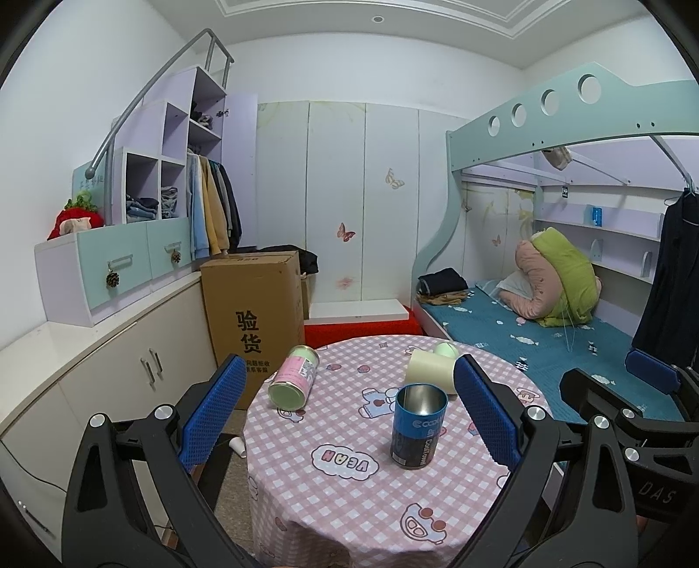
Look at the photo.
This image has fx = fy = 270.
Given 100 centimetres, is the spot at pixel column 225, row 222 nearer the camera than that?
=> no
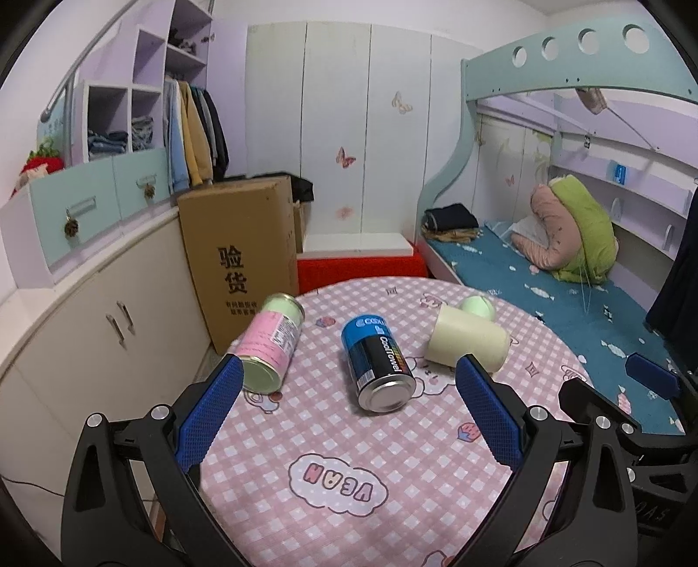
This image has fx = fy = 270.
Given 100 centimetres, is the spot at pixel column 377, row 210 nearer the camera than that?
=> no
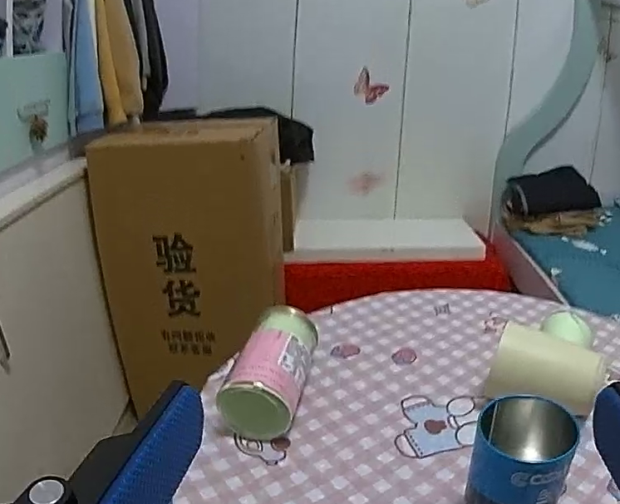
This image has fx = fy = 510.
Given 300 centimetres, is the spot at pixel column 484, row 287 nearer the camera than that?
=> yes
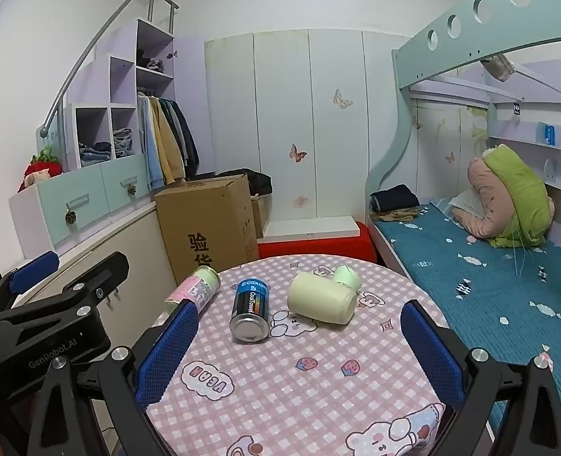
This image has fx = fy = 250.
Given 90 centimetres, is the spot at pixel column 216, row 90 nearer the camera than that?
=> no
